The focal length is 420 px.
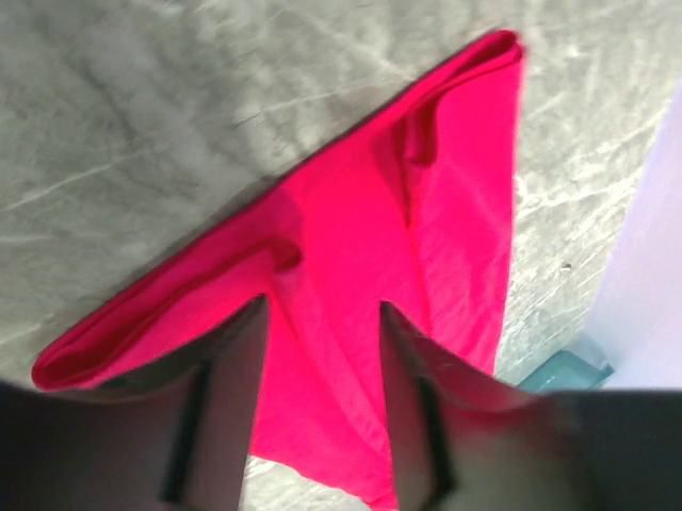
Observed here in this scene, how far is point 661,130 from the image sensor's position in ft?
1.164

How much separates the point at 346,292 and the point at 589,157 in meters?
0.220

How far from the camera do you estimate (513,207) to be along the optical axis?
270 millimetres

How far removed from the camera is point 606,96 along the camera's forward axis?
0.880ft

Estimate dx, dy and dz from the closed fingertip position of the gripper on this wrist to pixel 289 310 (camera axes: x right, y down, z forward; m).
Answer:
(-0.021, 0.010, 0.075)

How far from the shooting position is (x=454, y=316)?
14.03 inches

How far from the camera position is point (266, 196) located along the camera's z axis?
0.546 feet

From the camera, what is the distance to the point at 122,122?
0.402ft

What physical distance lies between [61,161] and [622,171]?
421 mm

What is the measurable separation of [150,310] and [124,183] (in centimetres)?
5.7

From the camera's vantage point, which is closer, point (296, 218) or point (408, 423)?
point (408, 423)

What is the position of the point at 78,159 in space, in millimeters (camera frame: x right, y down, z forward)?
(-77, -29, 122)

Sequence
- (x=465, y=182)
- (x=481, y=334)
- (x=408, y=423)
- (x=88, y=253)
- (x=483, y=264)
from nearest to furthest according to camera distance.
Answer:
(x=408, y=423) → (x=88, y=253) → (x=465, y=182) → (x=483, y=264) → (x=481, y=334)

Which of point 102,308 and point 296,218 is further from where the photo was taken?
point 296,218

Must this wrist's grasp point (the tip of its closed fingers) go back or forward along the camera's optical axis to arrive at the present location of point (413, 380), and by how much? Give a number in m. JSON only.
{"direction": "back", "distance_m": 0.070}

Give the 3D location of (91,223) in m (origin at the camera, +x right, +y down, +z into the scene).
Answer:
(-0.082, -0.012, 0.137)

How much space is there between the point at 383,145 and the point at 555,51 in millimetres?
111

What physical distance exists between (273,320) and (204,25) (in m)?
0.145

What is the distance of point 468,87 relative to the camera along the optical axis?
177 mm

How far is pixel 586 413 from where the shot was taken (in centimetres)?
3.2

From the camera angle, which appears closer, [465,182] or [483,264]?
[465,182]

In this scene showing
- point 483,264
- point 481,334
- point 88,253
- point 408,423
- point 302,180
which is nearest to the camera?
point 408,423

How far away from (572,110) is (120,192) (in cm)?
25.7

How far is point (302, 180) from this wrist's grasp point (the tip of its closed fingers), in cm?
5.5

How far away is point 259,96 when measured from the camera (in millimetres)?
141

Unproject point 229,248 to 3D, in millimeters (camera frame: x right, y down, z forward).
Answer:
(-46, -4, 173)

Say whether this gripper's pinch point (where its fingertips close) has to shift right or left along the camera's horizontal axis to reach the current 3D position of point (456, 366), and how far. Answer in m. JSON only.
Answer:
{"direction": "right", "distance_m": 0.030}
